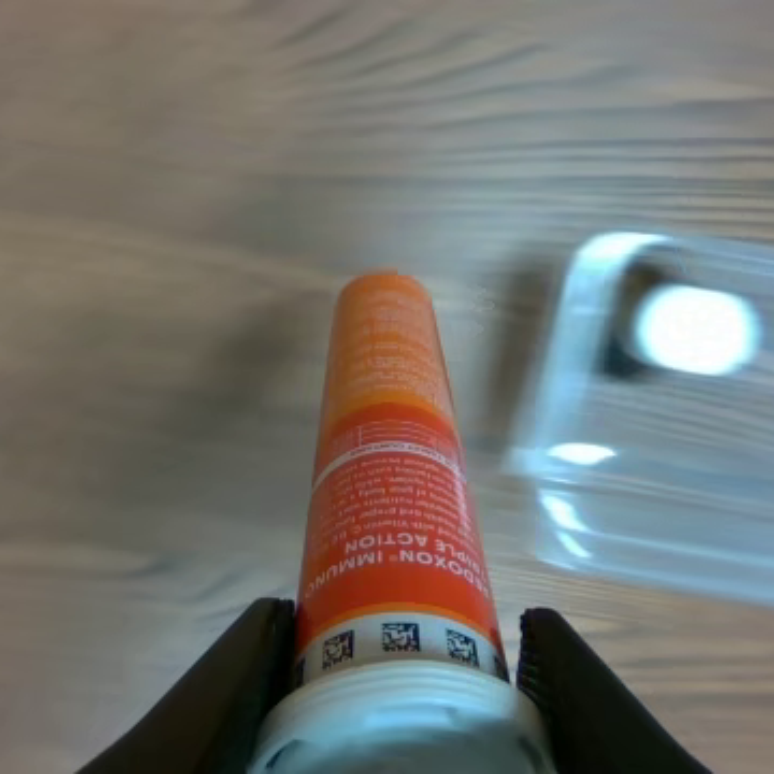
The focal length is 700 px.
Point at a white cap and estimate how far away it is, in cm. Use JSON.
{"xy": [400, 717], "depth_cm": 7.0}
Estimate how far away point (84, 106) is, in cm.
32.3
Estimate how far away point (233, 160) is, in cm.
33.0
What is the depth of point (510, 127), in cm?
33.3
